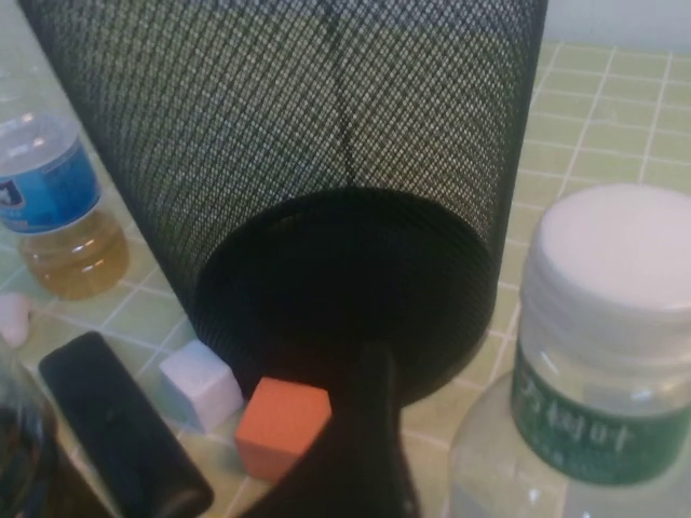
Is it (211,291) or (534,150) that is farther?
(534,150)

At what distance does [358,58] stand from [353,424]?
0.174m

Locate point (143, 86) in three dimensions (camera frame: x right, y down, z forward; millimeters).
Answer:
(-71, -66, 234)

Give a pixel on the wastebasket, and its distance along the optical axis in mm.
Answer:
(324, 140), 252 mm

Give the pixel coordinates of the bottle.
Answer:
(605, 356)

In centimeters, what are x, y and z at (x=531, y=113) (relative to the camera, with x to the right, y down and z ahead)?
(15.6, -13.2, 54.7)

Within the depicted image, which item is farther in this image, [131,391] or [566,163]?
[566,163]

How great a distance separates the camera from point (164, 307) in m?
0.419

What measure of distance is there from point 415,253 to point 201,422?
5.65 inches

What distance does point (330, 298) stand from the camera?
0.294m

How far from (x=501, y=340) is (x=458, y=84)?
0.557 feet

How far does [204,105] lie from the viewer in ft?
0.796

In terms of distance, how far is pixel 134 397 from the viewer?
34.8 cm

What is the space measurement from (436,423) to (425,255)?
0.094 meters

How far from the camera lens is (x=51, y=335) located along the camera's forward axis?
0.425m

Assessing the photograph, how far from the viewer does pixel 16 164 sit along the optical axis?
35.7 centimetres

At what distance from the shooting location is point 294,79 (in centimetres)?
23.6

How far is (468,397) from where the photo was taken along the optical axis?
34.4 centimetres

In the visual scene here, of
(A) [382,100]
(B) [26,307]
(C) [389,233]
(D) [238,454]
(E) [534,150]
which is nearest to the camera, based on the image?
(A) [382,100]
